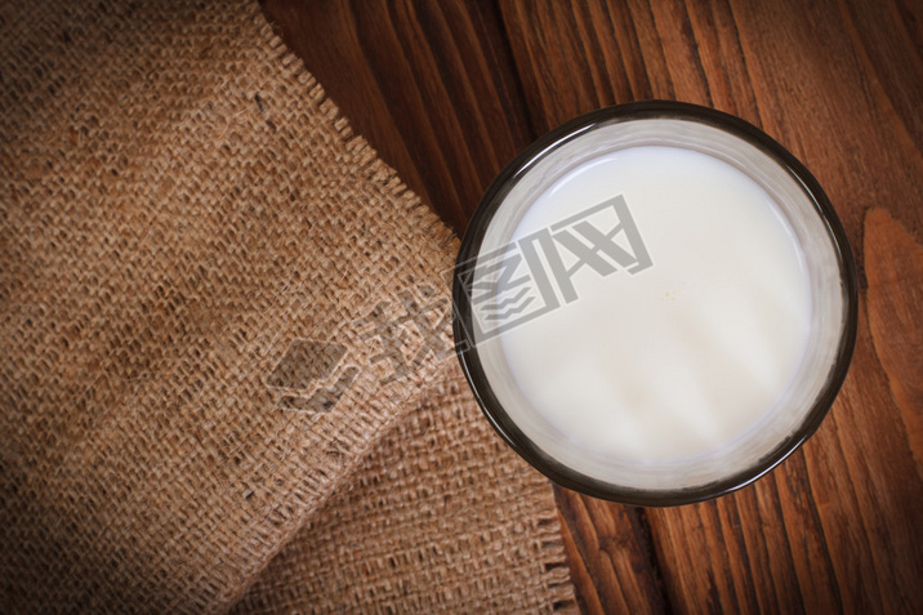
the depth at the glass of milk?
About 18.1 cm from the camera.
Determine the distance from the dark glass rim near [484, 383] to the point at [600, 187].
That's roughly 4.4 cm.
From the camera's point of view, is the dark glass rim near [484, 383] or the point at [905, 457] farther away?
It would be the point at [905, 457].
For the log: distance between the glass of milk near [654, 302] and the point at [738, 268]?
1.7 cm or so.
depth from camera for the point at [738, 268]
I'd estimate 18.1 cm.
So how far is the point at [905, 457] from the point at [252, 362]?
Looks like 15.0 cm.
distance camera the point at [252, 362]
20.7 cm or so.
